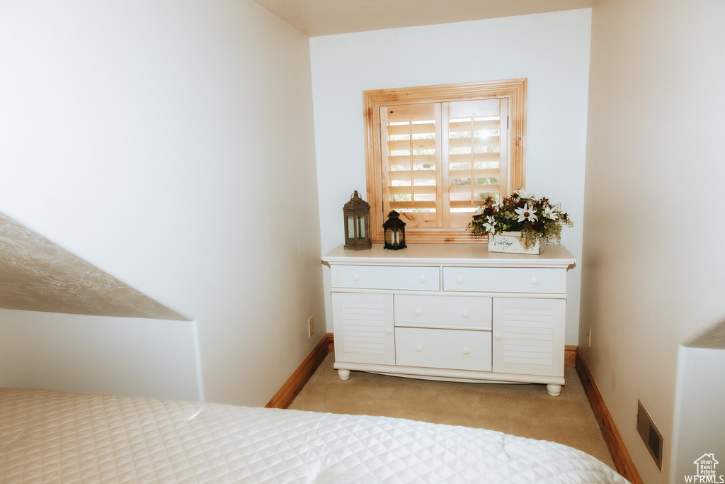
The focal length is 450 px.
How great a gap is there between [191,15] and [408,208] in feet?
5.61

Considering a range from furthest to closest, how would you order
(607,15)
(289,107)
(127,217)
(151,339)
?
(289,107), (607,15), (151,339), (127,217)

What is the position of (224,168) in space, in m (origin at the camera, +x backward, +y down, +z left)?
(-1.97, -0.32, 0.61)

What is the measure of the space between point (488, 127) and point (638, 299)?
1.42 metres

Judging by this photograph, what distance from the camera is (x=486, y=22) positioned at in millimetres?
2697

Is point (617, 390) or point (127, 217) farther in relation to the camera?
point (617, 390)

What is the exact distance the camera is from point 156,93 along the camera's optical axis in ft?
5.14

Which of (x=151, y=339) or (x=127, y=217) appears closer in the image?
(x=127, y=217)

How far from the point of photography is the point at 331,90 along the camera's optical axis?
2984mm

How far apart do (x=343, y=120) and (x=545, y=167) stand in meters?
1.33

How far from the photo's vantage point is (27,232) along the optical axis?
112 cm

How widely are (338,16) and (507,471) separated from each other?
2.41 meters

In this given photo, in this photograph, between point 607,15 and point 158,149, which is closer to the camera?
point 158,149

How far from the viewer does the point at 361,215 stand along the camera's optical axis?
280 centimetres

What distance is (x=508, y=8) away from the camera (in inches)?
98.9

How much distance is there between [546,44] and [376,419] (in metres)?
2.41

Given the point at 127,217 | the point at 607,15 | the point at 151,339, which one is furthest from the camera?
the point at 607,15

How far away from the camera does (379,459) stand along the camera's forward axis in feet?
3.49

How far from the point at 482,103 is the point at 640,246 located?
1405 mm

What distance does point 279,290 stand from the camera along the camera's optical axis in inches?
98.7

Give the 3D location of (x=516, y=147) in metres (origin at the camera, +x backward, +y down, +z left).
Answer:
(-2.77, -0.58, -0.95)

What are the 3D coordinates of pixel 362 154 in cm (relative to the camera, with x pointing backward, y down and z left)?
(-299, -59, 0)

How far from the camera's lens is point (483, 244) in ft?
9.41
